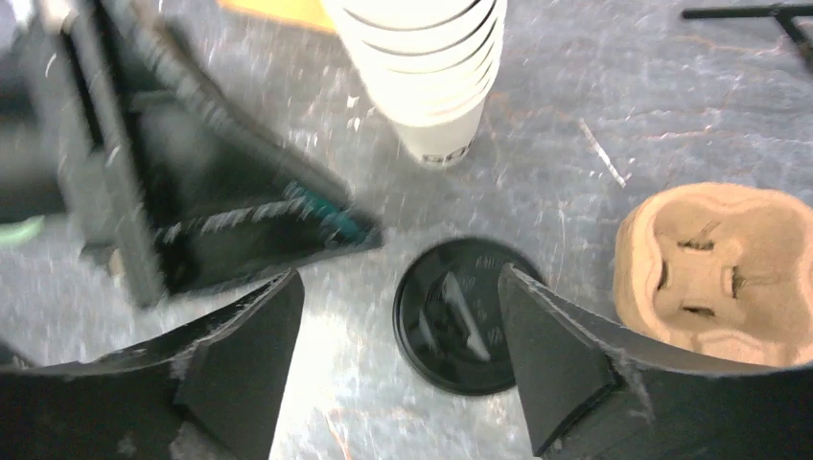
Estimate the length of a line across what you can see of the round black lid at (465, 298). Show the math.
Real span ≈ 8.2 cm
Opposite edges: (442, 387), (481, 239)
Apparent span = √((481 - 442)² + (387 - 239)²) = 153 px
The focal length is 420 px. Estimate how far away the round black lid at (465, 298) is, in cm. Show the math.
Depth = focal length × real span / apparent span = 420 × 8.2 / 153 = 22.5 cm
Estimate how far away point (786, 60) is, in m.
0.349
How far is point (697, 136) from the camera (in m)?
0.345
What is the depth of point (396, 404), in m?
0.328
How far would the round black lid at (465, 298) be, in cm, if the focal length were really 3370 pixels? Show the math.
Depth = focal length × real span / apparent span = 3370 × 8.2 / 153 = 180.6 cm
